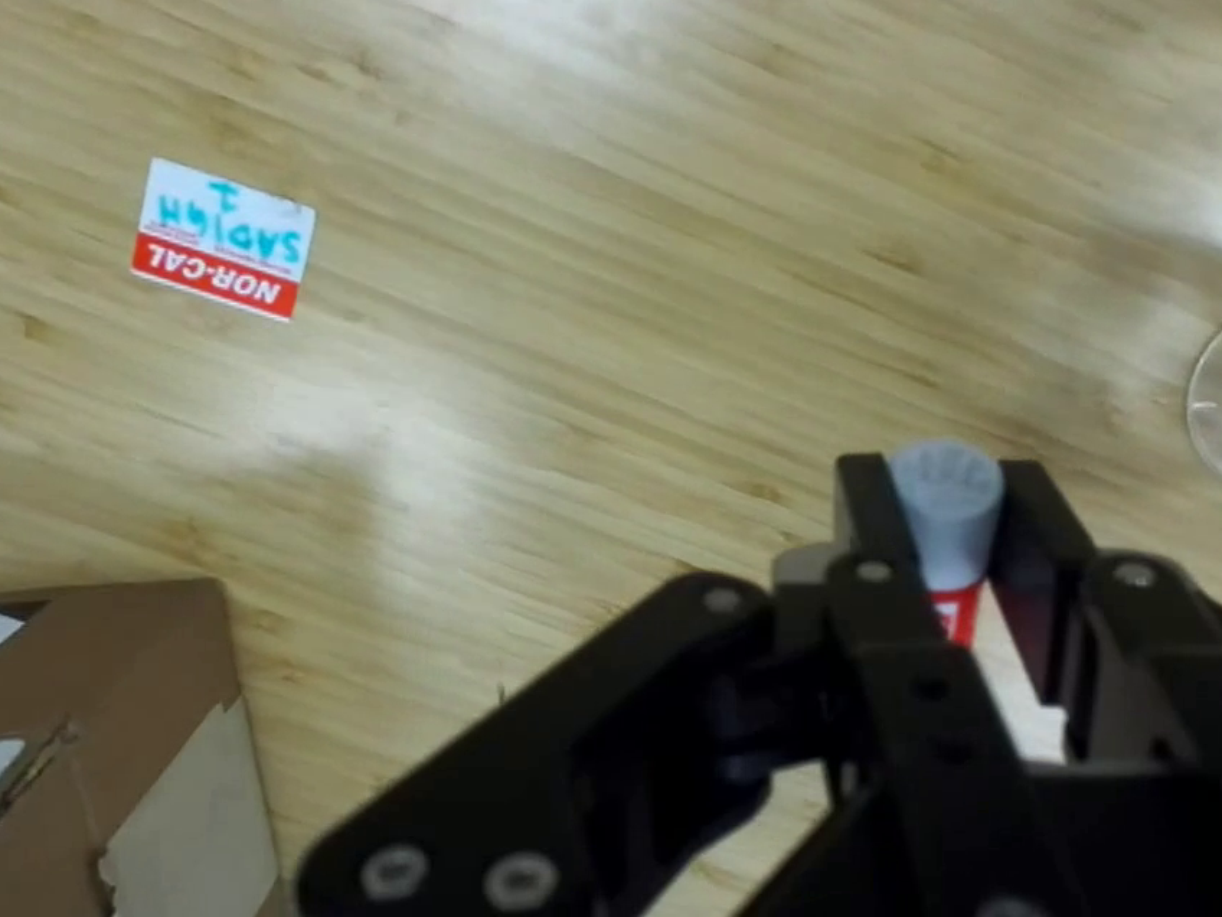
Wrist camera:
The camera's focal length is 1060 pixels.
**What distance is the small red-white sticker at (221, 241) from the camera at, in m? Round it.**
0.33 m

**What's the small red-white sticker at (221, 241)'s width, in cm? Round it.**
5 cm

